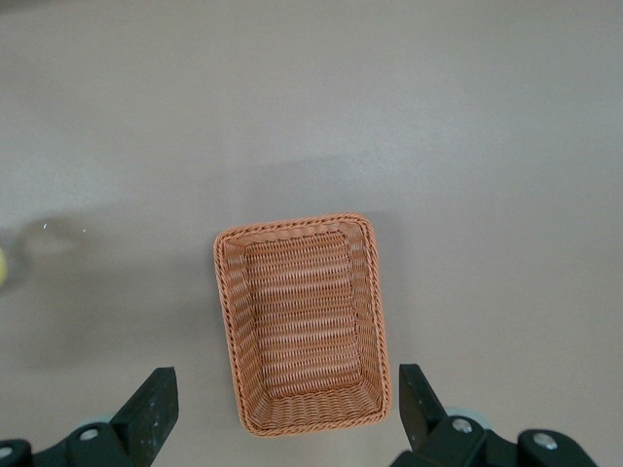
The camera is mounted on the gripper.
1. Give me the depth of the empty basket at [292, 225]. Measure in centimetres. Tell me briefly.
From the lens, the empty basket at [292, 225] is about 57.4 cm away.
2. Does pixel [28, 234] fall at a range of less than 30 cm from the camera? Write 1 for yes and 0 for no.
0
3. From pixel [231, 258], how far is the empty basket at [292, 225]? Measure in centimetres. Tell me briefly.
A string stretched from pixel [231, 258] to the empty basket at [292, 225] would measure 10.9 cm.
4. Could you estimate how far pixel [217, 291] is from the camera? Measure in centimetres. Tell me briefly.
The camera sees pixel [217, 291] at a depth of 62.7 cm.
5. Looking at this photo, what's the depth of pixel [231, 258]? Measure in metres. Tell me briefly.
Seen from the camera, pixel [231, 258] lies at a depth of 0.585 m.
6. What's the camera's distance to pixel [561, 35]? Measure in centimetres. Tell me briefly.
Looking through the camera, pixel [561, 35] is about 57.7 cm away.
